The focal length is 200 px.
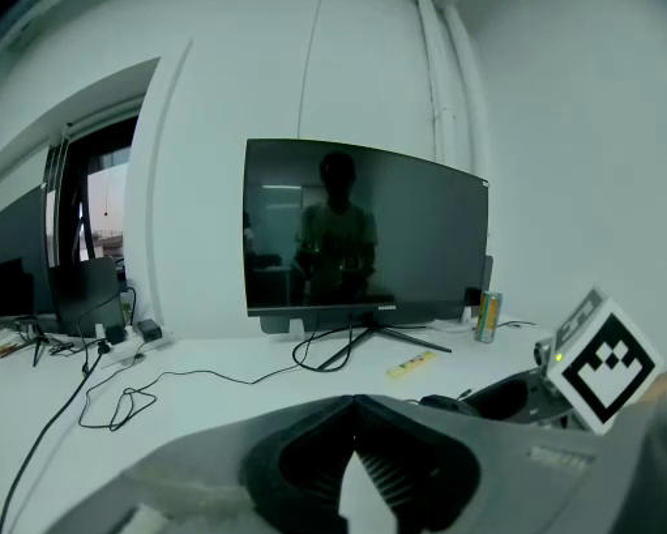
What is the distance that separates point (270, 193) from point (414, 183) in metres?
0.309

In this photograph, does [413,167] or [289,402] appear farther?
[413,167]

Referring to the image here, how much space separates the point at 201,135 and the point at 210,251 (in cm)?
37.0

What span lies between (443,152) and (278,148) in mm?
567

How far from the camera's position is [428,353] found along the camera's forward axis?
40.5 centimetres

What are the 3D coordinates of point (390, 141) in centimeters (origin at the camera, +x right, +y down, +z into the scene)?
(19.5, -44.8, 63.0)

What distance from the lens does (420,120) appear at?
0.641 metres

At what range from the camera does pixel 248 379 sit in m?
0.320

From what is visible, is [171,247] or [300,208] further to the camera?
[171,247]

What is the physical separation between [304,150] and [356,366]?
0.452 meters

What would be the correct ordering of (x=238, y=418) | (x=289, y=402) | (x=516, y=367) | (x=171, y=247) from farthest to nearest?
(x=171, y=247), (x=516, y=367), (x=289, y=402), (x=238, y=418)

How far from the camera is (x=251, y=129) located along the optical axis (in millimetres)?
540

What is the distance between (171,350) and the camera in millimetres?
393

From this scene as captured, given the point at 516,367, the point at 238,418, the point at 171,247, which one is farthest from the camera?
the point at 171,247

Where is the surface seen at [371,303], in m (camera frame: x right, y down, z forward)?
(0.084, 0.081, 0.426)

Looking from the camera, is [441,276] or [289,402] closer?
[289,402]

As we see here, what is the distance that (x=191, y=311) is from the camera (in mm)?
540

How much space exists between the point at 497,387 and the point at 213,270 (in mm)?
687

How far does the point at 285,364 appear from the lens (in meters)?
0.377

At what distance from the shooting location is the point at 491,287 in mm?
785

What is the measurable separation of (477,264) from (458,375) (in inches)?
12.19

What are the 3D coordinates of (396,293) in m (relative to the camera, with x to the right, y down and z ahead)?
(0.144, 0.059, 0.434)

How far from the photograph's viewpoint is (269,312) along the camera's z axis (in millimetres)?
390
